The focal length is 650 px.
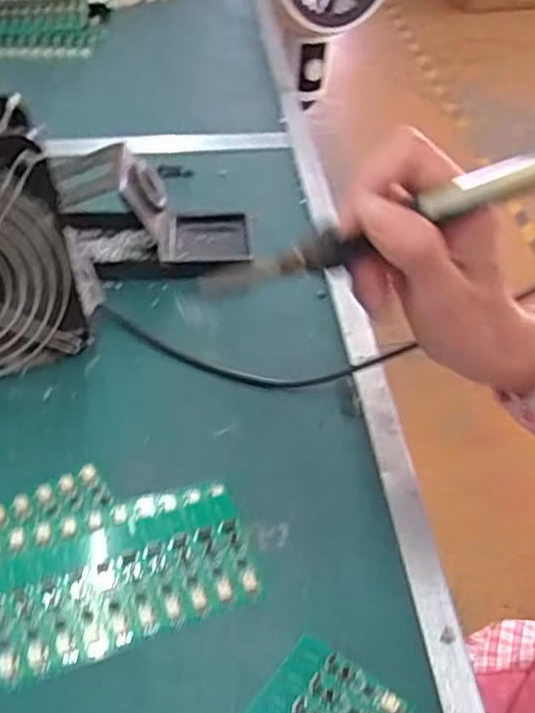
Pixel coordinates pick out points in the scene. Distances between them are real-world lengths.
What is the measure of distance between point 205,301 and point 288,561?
237mm

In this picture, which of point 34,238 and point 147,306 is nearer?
point 34,238

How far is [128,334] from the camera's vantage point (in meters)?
0.47

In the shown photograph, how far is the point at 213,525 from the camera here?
1.107ft

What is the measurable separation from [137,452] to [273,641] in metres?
0.15

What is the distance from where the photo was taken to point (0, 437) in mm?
407

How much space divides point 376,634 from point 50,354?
0.28 meters

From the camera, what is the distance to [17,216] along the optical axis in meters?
0.38

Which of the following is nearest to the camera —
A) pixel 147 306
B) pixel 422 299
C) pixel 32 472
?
pixel 422 299

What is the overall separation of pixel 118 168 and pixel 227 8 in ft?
1.82

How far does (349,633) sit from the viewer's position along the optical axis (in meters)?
0.31

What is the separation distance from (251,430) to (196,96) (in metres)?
0.49

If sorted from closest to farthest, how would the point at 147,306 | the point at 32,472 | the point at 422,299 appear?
the point at 422,299 < the point at 32,472 < the point at 147,306

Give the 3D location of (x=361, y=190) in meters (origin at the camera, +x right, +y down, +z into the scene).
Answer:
(0.038, -0.065, 0.298)

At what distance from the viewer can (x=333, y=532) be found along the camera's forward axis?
1.174 feet

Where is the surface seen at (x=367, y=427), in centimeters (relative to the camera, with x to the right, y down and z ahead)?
(6.3, 4.9, 42.0)

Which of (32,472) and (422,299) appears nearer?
(422,299)

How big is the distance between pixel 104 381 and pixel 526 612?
0.98 m

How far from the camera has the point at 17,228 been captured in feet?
1.27

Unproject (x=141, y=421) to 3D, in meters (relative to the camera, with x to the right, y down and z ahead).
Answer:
(-0.082, 0.045, 0.419)

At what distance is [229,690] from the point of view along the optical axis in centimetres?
28.7

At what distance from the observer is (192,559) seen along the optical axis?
32.8cm
